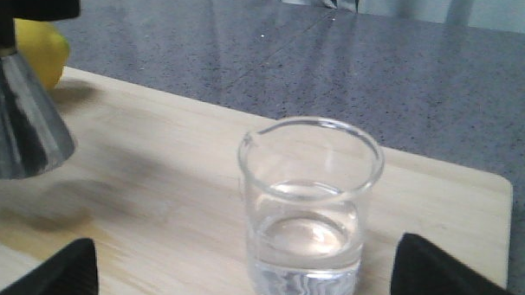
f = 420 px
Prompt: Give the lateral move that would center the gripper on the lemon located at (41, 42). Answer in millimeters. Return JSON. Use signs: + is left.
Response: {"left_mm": 132}

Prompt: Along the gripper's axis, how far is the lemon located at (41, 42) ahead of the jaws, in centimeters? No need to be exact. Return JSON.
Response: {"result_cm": 18}

